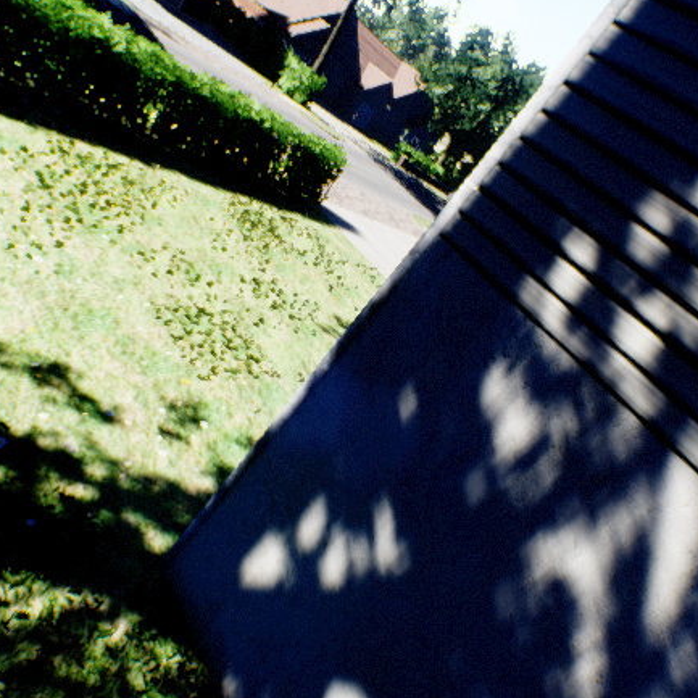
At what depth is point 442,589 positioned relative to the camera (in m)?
2.96

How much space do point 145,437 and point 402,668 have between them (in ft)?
10.9

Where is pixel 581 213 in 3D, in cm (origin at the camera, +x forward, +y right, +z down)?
(253, 116, -68)

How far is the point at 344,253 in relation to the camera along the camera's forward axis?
14.3 metres

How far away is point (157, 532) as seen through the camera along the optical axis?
4.60 meters

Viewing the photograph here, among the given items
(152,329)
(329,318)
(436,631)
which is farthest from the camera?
(329,318)

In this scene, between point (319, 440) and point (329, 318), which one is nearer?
point (319, 440)

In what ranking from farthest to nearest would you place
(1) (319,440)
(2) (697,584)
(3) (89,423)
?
(3) (89,423)
(1) (319,440)
(2) (697,584)

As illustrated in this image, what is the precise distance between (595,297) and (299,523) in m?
2.35

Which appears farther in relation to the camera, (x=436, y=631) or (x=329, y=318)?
(x=329, y=318)

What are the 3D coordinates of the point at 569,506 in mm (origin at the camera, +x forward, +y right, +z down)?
(2576, 1079, 762)

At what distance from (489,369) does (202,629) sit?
3046 mm

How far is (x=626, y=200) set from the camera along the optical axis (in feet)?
7.93

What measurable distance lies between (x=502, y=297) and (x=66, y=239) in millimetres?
6310

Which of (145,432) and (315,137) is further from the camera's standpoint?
(315,137)

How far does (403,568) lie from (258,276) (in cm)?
745

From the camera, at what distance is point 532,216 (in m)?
2.67

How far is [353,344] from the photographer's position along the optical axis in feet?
10.9

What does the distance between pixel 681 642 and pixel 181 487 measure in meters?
4.13

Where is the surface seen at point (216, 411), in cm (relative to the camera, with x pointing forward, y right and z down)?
(621, -157, 73)

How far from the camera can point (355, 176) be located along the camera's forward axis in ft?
84.4

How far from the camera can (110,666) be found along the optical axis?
3.67 m

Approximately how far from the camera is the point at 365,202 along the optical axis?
2171cm
